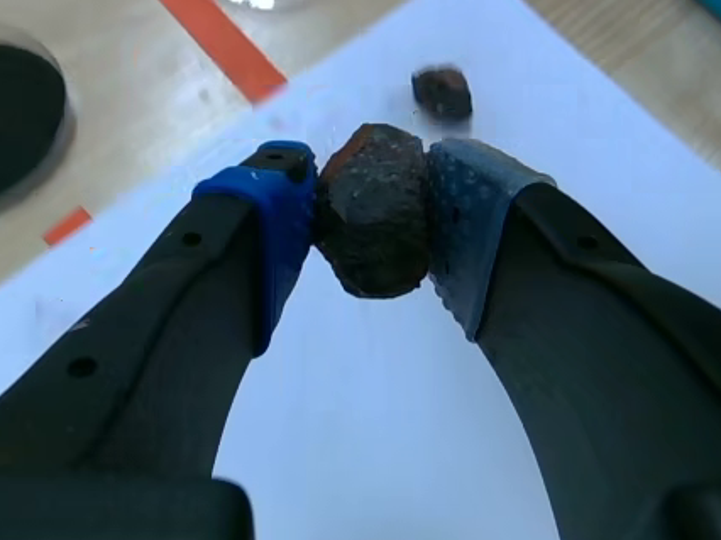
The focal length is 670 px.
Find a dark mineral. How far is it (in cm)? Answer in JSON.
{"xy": [371, 187], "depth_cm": 12.0}
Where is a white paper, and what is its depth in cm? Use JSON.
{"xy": [376, 444], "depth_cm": 23.8}
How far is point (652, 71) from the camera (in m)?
0.312
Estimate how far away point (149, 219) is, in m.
0.267
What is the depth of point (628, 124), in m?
0.299
